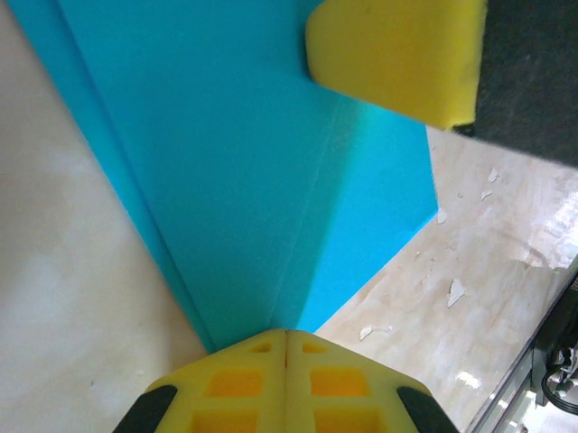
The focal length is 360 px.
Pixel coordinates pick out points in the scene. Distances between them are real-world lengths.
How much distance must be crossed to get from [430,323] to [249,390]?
4.09 inches

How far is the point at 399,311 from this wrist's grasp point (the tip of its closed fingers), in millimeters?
57

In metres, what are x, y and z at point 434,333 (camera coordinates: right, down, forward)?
(0.066, 0.050, 0.154)

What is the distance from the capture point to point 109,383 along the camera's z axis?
0.223 feet

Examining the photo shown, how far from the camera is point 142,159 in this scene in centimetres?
6.4

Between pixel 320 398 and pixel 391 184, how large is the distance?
73mm

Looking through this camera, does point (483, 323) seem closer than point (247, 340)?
No

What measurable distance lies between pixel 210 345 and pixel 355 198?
5.6cm

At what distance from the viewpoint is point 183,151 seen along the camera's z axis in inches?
2.70

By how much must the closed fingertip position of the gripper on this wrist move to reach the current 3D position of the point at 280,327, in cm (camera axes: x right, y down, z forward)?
(-0.2, -0.6, 0.1)

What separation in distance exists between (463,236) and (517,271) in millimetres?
86

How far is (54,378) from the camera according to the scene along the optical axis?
62 mm

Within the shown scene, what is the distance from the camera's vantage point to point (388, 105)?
0.069 metres

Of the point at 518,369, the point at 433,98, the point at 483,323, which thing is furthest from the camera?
the point at 518,369

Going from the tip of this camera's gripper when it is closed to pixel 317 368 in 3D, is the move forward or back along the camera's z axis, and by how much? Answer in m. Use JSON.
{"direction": "back", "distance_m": 0.022}

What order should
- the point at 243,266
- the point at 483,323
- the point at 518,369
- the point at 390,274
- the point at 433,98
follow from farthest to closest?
1. the point at 518,369
2. the point at 483,323
3. the point at 390,274
4. the point at 243,266
5. the point at 433,98

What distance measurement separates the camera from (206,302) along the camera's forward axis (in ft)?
0.257

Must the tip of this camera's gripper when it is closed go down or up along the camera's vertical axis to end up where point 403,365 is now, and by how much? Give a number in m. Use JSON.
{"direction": "down", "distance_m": 0.024}

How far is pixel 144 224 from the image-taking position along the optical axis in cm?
6.7

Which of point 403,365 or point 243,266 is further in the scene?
point 403,365

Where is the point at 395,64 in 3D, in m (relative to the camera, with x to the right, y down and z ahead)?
(0.020, -0.028, 0.063)

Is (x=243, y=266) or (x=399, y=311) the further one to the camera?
(x=399, y=311)

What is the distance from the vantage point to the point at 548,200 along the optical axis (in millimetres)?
226

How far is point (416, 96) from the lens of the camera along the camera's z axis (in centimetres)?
6.3

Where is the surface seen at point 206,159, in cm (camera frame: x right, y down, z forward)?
(-1.5, -1.2, 7.2)

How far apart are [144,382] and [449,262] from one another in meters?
0.127
